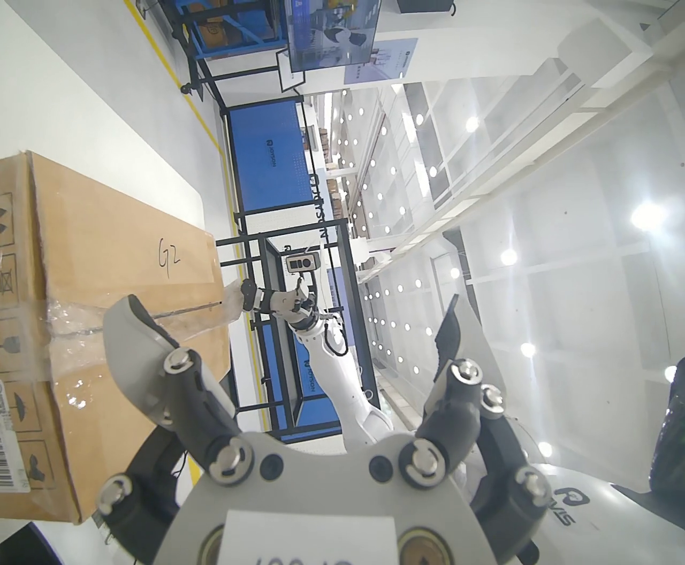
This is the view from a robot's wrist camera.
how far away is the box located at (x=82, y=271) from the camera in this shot 0.18 meters
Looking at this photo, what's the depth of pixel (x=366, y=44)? 2.35 meters
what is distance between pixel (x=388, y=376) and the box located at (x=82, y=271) 7.00 meters
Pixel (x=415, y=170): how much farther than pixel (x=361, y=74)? 2.14 meters
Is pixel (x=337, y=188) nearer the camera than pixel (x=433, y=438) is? no
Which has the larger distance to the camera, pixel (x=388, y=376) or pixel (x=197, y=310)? pixel (x=388, y=376)
